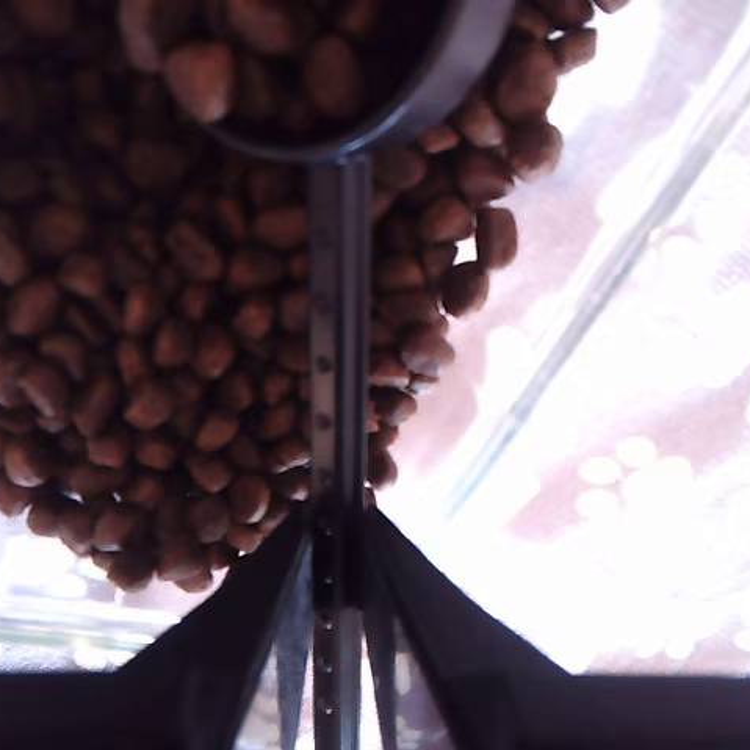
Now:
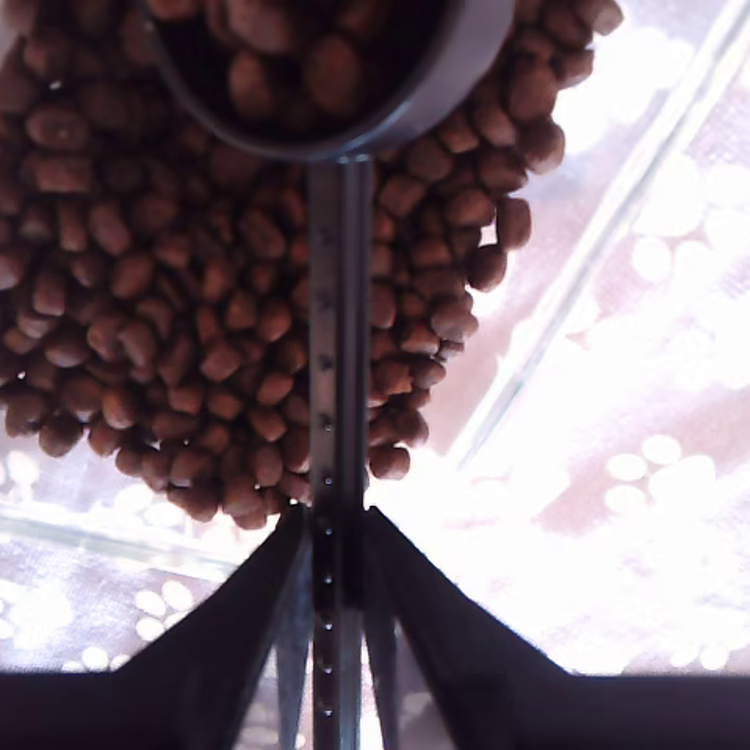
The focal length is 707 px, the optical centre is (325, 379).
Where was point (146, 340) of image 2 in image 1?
[54, 385]
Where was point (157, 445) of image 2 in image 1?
[79, 497]
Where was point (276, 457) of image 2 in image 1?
[221, 510]
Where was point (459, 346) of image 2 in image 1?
[433, 380]
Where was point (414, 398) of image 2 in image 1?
[381, 437]
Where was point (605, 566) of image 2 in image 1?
[574, 568]
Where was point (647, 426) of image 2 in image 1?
[623, 430]
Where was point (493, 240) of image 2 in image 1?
[472, 257]
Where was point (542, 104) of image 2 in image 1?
[537, 97]
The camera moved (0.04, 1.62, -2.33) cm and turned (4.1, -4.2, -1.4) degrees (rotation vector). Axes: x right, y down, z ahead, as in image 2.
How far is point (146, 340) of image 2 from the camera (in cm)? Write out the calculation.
In image 1: (54, 385)
Lens distortion: small
Without the rotation = (54, 385) rotated by (-4.1, 4.2, 1.4) degrees = (111, 429)
Shift in y = 429 - 340 = 89 px
Pixels from centre = 429 - 379 = 50 px
Depth = (focal length · move down - pixels from centre · move ahead) / shift = (707 · 1.62 - 50 · (-2.33)) / 89 = (1145.34 - (-116.5)) / 89 = 1261.84 / 89 = 14.2 cm
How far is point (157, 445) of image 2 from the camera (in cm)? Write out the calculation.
In image 1: (79, 497)
Lens distortion: small
Without the rotation = (79, 497) rotated by (-4.1, 4.2, 1.4) degrees = (129, 541)
Shift in y = 541 - 445 = 96 px
Pixels from centre = 541 - 379 = 162 px
Depth = (focal length · move down - pixels from centre · move ahead) / shift = (707 · 1.62 - 162 · (-2.33)) / 96 = (1145.34 - (-377.46)) / 96 = 1522.8 / 96 = 15.9 cm
